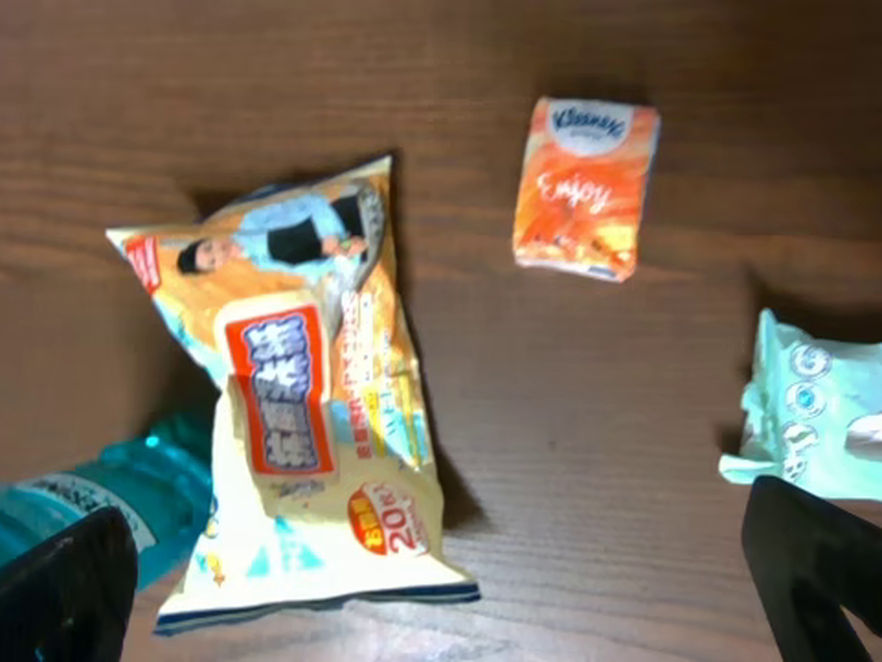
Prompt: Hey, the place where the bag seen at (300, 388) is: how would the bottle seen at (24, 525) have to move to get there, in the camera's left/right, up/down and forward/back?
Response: Right 8.0 cm, up 3.9 cm, forward 6.5 cm.

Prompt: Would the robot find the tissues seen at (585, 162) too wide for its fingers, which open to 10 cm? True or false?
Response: False.

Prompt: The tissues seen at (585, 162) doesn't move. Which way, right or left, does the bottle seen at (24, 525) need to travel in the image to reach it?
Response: Right.

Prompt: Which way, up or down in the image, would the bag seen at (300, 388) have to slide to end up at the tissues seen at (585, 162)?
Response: Up.

